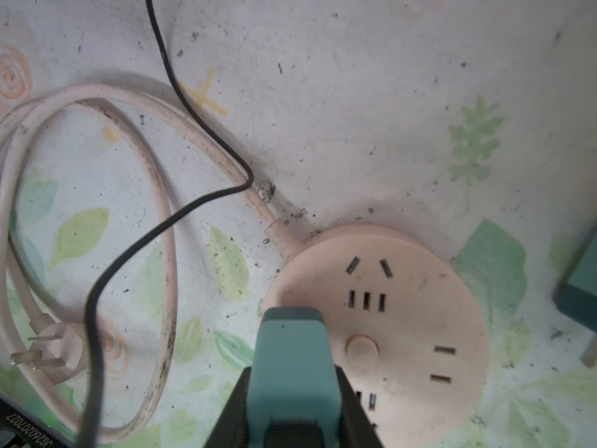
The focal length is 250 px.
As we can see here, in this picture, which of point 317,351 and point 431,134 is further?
point 431,134

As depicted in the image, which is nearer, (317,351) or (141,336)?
(317,351)

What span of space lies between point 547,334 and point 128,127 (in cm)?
24.7

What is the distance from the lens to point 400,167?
0.126 metres

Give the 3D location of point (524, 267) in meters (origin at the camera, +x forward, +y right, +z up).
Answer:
(0.121, 0.108, -0.019)

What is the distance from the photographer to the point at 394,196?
128 mm

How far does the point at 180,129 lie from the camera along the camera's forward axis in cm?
14.2

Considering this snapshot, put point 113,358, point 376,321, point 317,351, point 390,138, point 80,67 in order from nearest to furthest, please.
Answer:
point 317,351 → point 376,321 → point 390,138 → point 80,67 → point 113,358

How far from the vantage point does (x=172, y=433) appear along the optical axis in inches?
6.88

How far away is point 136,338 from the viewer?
16.9 cm

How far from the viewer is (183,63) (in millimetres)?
139

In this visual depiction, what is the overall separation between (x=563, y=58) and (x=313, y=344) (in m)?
0.149

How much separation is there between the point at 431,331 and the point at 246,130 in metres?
0.126

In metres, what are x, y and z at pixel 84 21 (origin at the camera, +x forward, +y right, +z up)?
(0.146, -0.123, 0.109)

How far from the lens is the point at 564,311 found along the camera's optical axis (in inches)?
4.50

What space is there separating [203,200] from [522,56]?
16.4cm

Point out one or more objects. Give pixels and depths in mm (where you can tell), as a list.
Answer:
- teal plug (291, 349)
- round power strip (406, 330): 104 mm
- flat plug (54, 349): 156 mm

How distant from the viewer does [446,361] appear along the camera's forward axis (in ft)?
0.341
